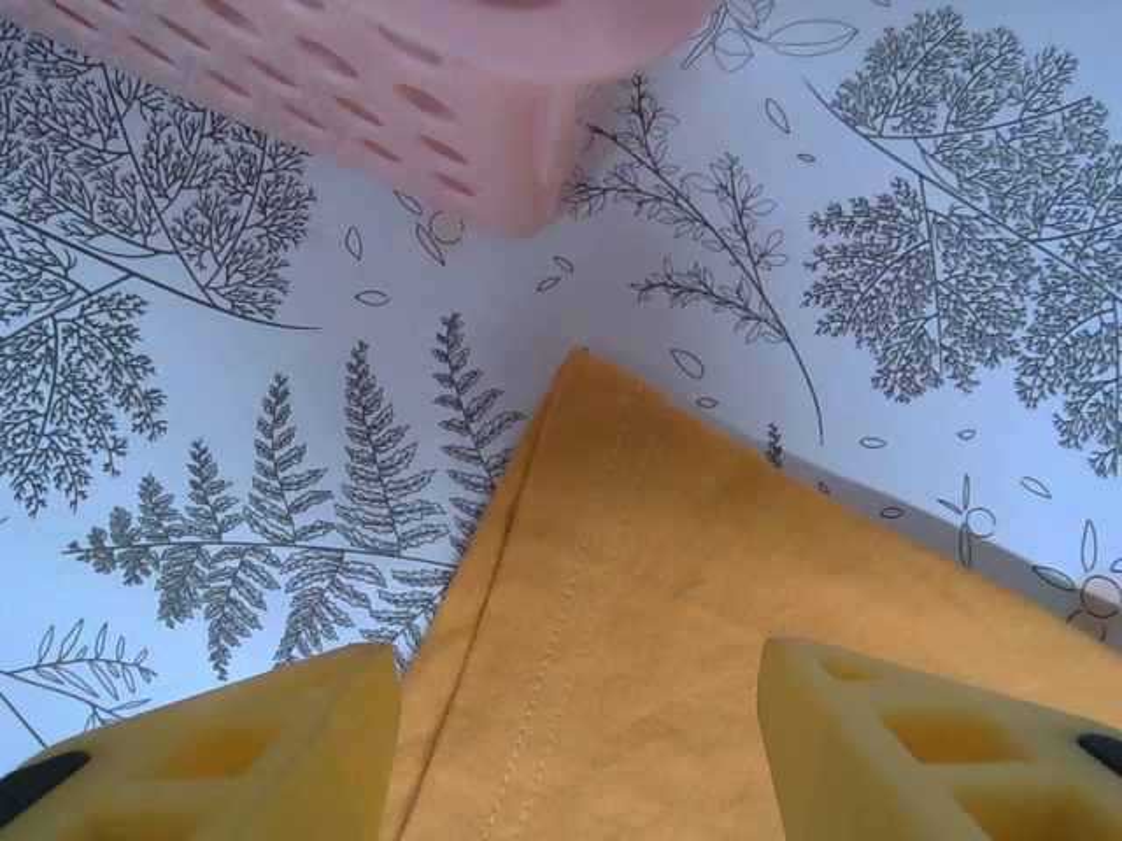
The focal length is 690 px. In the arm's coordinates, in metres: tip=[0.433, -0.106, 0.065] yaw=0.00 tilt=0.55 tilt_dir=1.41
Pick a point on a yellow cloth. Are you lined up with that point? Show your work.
Yellow cloth: at (579, 701)
Where the gripper would land: (556, 610)
Offset right in the picture ≈ 0.005 m
Offset up in the picture ≈ -0.019 m
Picture right, in the arm's axes = (cos(yaw), sin(yaw)) = (cos(0.00), sin(0.00)) = (1.000, 0.000)
Picture up, in the arm's axes = (-sin(yaw), cos(yaw)) = (0.000, 1.000)
Move = offset right * picture right + offset up * picture up = 0.005 * (1.000, 0.000) + (-0.019) * (0.000, 1.000) = (0.005, -0.019) m
New position = tip + move = (0.433, -0.106) + (0.005, -0.019) = (0.438, -0.125) m
Length of the move = sqrt(0.005^2 + (-0.019)^2) = 0.01965 m
Lined up (within 0.02 m)? 0.01965 < 0.02, so yes
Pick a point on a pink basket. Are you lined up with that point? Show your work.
Pink basket: at (458, 100)
Where the gripper would land: (556, 610)
Offset right in the picture ≈ -0.015 m
Offset up in the picture ≈ 0.073 m
Picture right, in the arm's axes = (cos(yaw), sin(yaw)) = (cos(0.00), sin(0.00)) = (1.000, 0.000)
Picture up, in the arm's axes = (-sin(yaw), cos(yaw)) = (0.000, 1.000)
Move = offset right * picture right + offset up * picture up = -0.015 * (1.000, 0.000) + 0.073 * (0.000, 1.000) = (-0.015, 0.073) m
New position = tip + move = (0.433, -0.106) + (-0.015, 0.073) = (0.418, -0.033) m
Length of the move = sqrt((-0.015)^2 + 0.073^2) = 0.075 m
Lined up (within 0.02 m)? 0.075 >= 0.02, so no
